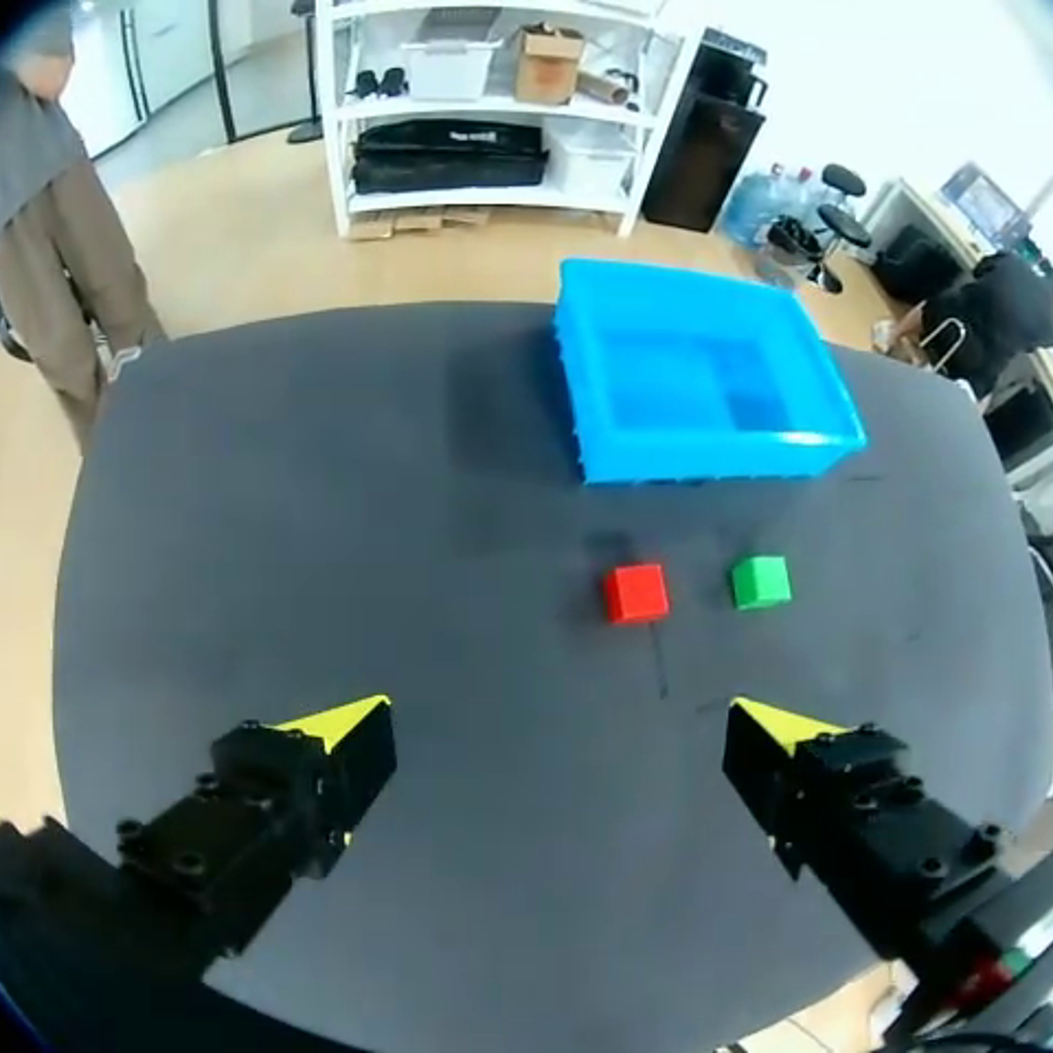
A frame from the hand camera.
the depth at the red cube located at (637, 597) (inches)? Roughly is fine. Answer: about 11 inches
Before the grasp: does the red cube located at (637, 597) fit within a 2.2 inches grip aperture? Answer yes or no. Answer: yes
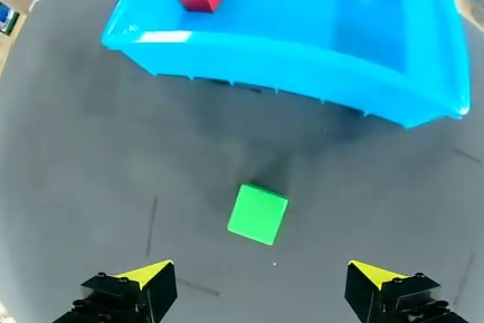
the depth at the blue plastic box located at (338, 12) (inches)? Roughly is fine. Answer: about 6 inches
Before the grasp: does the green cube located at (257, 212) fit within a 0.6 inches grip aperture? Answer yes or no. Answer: no
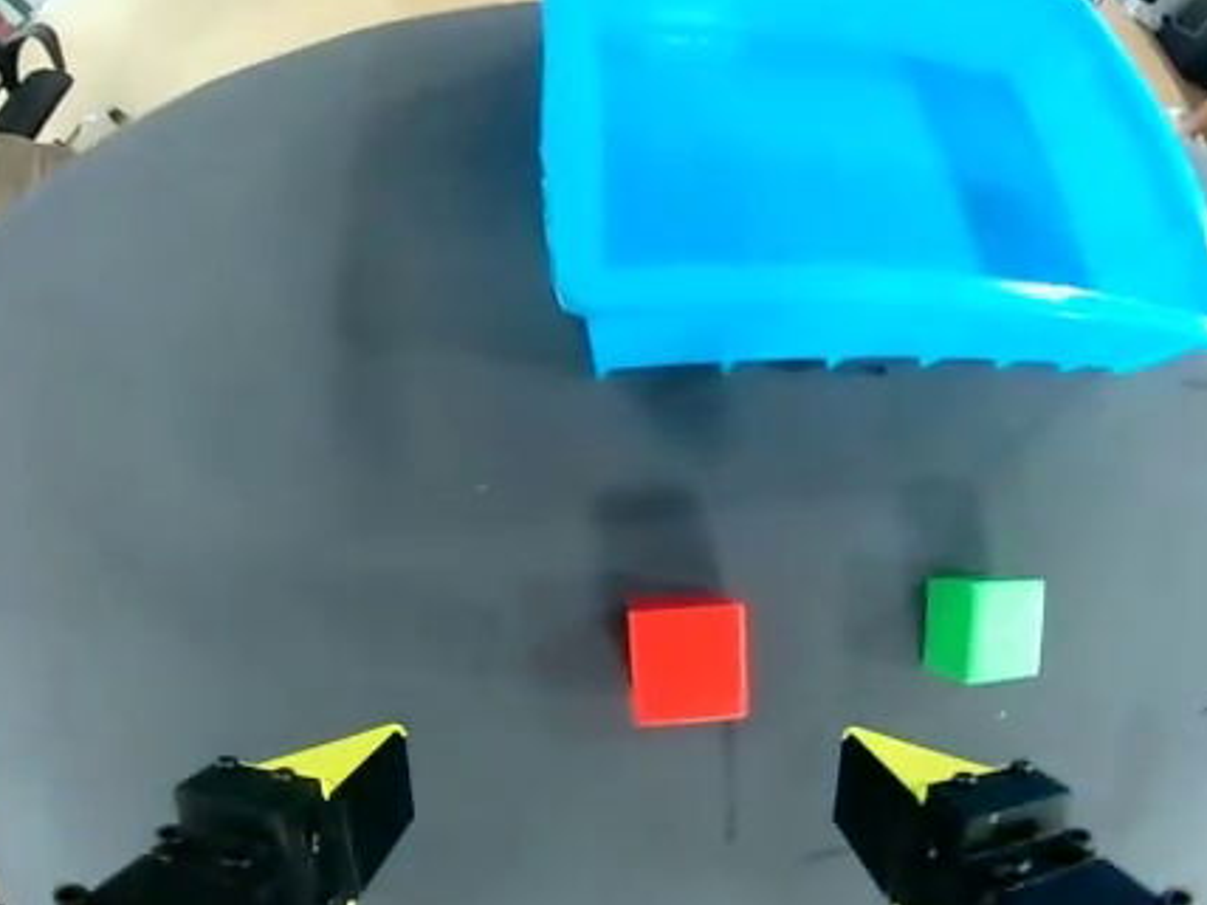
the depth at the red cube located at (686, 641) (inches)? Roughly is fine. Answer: about 6 inches
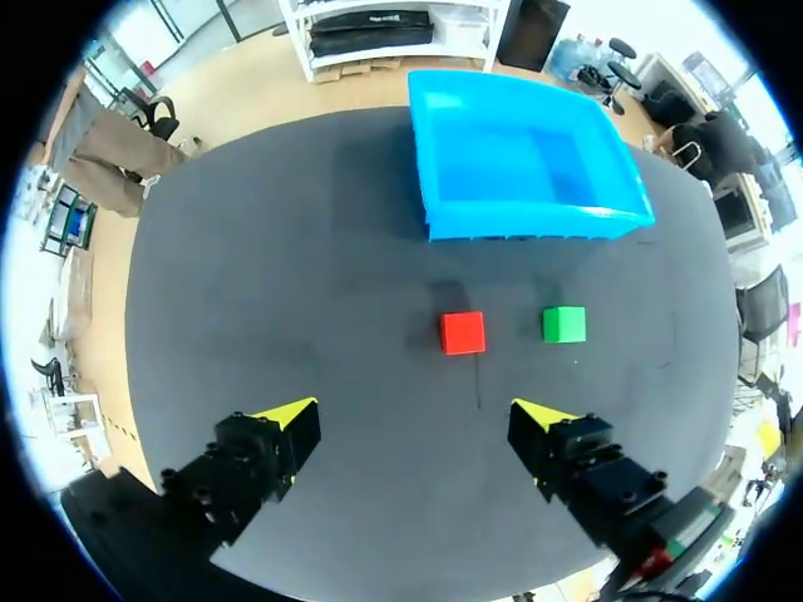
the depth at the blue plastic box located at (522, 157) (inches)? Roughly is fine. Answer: about 9 inches
